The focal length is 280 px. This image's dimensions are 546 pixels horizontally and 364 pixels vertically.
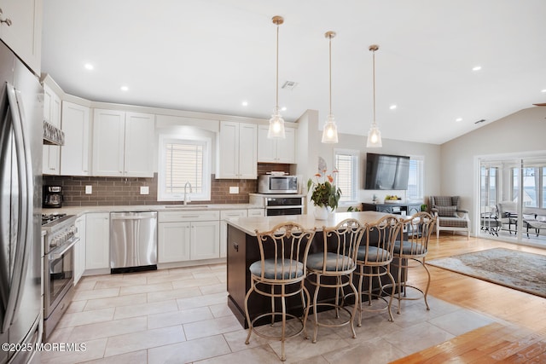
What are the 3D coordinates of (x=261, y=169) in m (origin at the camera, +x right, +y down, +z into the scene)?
(-0.22, -0.25, 5.47)

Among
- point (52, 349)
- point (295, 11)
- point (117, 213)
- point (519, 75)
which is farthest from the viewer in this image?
point (519, 75)

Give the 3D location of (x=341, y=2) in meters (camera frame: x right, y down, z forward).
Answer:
(0.68, -1.78, 2.83)

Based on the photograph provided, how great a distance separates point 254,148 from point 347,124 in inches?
91.4

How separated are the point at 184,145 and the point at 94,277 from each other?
2433mm

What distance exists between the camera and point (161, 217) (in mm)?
4273

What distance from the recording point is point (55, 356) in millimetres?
2180

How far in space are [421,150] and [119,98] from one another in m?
7.35

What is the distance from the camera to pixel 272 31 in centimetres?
325

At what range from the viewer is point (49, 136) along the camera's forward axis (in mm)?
2596

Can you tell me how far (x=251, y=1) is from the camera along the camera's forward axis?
2.76 metres

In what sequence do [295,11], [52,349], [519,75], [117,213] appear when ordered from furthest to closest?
[519,75] > [117,213] > [295,11] > [52,349]

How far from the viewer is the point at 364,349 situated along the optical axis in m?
2.29

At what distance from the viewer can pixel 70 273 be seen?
9.93ft

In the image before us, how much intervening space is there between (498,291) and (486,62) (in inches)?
128

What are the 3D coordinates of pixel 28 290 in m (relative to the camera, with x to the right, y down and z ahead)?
(-1.15, 0.51, 1.34)

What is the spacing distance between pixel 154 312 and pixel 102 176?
2.35 m

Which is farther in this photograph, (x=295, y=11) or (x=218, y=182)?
(x=218, y=182)

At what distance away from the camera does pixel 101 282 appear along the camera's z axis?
12.3ft

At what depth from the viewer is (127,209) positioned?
4117 millimetres

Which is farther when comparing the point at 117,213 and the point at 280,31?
the point at 117,213

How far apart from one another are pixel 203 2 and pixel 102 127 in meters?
2.52

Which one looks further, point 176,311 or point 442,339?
point 176,311
